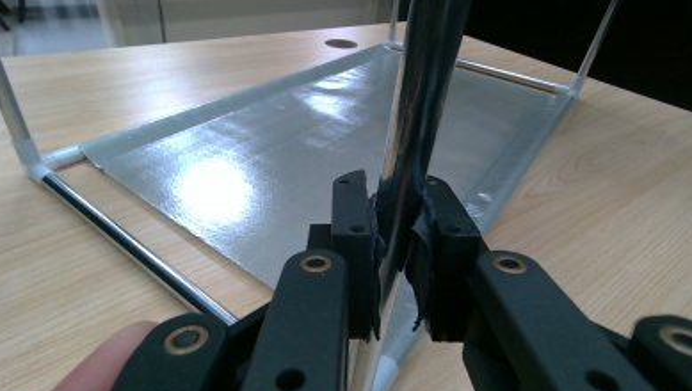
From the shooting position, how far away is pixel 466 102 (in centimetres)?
42.7

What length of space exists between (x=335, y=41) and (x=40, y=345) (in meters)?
0.530

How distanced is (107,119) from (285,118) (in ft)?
0.500

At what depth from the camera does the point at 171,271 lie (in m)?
0.203

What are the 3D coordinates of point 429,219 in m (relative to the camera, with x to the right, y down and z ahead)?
(0.019, 0.005, 0.088)

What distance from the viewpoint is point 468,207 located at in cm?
27.0

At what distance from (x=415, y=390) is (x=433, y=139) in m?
0.123

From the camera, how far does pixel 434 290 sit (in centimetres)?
8.2

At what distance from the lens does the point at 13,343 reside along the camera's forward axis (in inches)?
6.50

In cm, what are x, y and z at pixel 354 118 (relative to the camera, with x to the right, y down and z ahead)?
(0.9, -7.4, 37.1)

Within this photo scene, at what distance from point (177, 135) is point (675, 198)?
403 millimetres

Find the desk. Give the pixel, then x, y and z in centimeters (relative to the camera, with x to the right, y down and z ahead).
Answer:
(43,244), at (-16.7, 2.7, 21.2)

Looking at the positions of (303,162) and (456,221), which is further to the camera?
(303,162)

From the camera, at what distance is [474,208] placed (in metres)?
0.268

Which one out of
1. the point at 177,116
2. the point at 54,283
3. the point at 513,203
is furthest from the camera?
the point at 177,116

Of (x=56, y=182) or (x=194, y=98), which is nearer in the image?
(x=56, y=182)

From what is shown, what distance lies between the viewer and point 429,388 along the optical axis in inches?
6.40

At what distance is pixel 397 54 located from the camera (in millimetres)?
557
